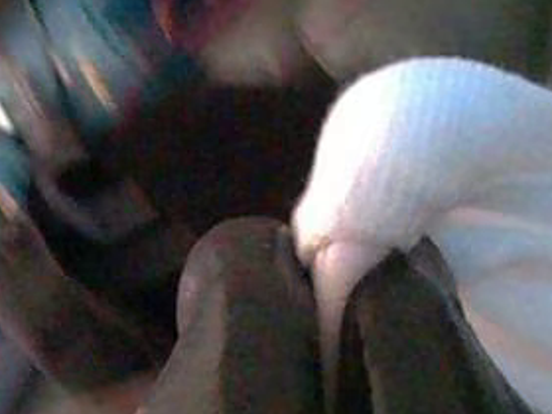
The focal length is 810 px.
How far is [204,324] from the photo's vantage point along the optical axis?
0.070 metres

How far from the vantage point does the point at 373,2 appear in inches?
31.62

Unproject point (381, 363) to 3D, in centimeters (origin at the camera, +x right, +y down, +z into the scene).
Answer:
(0.9, 1.3, 6.7)

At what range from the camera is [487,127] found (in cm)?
8.4

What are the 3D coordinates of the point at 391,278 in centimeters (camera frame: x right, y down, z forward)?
(1.0, 0.7, 7.3)

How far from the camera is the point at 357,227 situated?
78 millimetres

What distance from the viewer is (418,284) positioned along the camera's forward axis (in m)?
0.072

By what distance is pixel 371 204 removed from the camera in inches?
3.06

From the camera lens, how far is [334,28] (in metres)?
0.811

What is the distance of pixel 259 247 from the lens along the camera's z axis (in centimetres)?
7.7

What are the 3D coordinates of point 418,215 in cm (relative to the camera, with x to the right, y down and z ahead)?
(1.4, 0.1, 7.8)

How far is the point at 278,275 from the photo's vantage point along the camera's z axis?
0.074 metres
